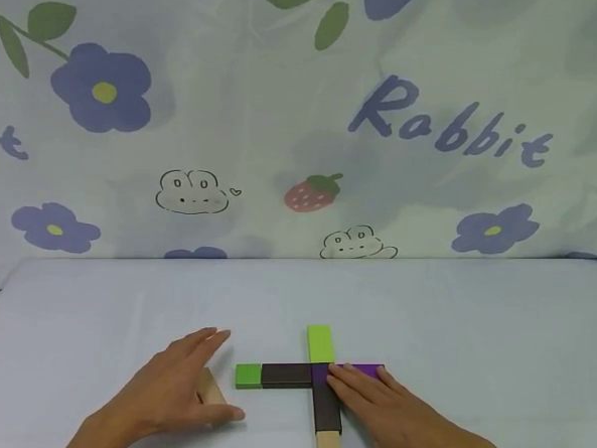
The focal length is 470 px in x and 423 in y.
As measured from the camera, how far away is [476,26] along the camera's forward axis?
1.514 feet

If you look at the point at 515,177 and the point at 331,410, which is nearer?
the point at 331,410

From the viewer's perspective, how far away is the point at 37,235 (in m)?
0.675

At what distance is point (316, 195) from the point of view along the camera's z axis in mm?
617

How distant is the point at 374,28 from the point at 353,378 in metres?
0.404

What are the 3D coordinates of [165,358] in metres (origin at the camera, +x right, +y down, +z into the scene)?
(-0.147, 0.166, 0.509)

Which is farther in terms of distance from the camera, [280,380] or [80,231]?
[80,231]

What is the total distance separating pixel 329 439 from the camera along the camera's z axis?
1.652 ft

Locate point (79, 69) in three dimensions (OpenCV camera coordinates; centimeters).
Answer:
(-21.7, -16.9, 46.8)

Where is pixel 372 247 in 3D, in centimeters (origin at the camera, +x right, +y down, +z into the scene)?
(11.1, 4.0, 71.4)

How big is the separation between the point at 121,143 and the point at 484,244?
0.533 m

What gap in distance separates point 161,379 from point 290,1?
16.36 inches

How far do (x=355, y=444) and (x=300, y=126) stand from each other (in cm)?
39.5

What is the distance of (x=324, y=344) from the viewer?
59.0 cm

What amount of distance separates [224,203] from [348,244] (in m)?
0.203

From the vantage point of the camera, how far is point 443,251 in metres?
0.726

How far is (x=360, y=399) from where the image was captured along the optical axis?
50.2 centimetres

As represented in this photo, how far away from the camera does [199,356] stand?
514 mm

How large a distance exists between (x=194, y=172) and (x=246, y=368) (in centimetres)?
27.5

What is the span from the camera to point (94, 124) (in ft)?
1.694
